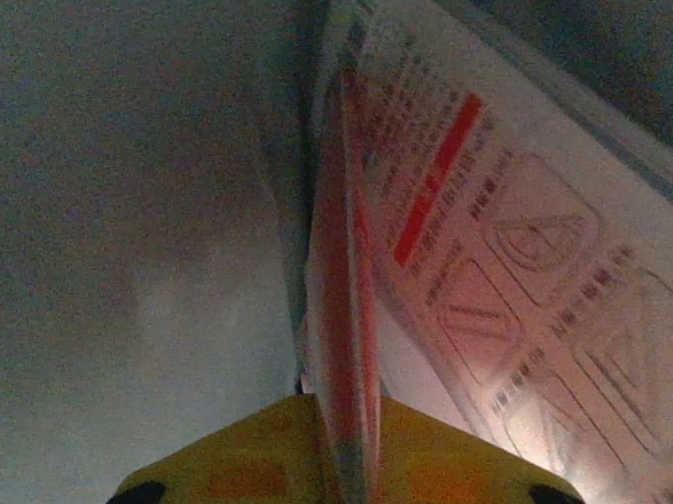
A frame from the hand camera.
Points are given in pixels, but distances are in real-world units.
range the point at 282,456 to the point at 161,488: 1.6 cm.
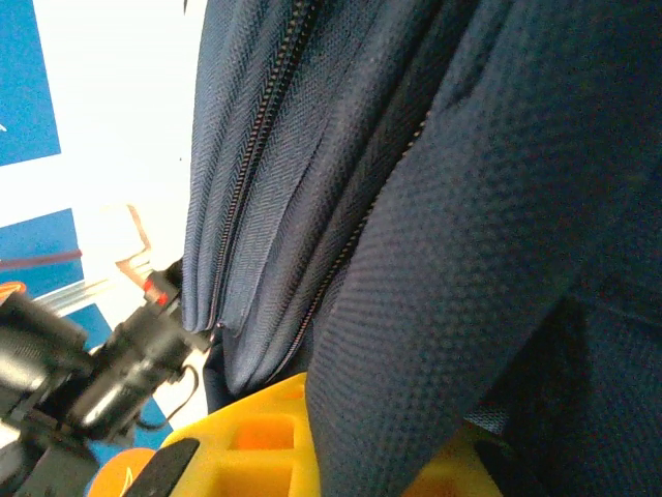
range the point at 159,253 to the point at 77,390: 60.7 cm.
